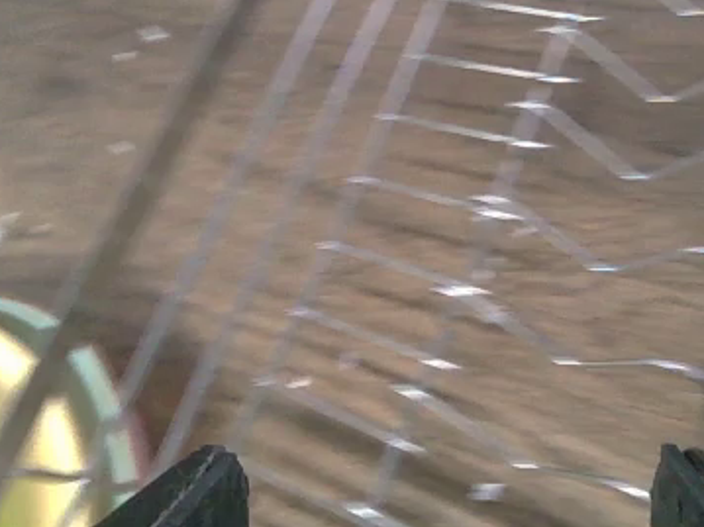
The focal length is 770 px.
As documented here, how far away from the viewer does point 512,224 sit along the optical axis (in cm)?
31.0

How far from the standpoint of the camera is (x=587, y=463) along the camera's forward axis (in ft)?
0.884

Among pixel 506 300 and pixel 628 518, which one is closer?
pixel 628 518

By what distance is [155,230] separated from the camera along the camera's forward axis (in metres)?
0.385

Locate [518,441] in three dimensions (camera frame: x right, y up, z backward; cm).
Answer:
(6.2, -6.6, -28.2)

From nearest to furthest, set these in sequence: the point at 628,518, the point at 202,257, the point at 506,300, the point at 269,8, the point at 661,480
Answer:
the point at 661,480
the point at 628,518
the point at 506,300
the point at 202,257
the point at 269,8

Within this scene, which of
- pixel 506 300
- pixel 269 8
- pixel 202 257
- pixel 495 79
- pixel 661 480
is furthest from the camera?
pixel 269 8

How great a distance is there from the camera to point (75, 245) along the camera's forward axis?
403 millimetres

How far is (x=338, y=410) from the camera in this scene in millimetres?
315

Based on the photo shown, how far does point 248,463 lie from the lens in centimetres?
32.4

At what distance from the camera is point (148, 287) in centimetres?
37.6

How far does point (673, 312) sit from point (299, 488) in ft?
0.526

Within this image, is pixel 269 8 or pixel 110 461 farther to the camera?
pixel 269 8

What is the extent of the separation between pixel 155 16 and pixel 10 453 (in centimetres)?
28.2

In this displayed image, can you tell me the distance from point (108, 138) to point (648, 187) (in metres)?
0.280

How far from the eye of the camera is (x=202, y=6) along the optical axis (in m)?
0.426

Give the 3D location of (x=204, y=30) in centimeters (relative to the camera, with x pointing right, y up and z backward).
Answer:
(-7.9, 12.7, -41.9)

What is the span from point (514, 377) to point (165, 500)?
22.7 cm

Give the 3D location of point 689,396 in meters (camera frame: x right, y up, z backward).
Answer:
(0.119, -0.047, -0.262)

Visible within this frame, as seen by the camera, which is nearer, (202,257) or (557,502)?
(557,502)

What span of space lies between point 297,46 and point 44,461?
221 mm

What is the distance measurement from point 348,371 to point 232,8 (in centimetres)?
14.9

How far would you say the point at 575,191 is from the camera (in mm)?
303
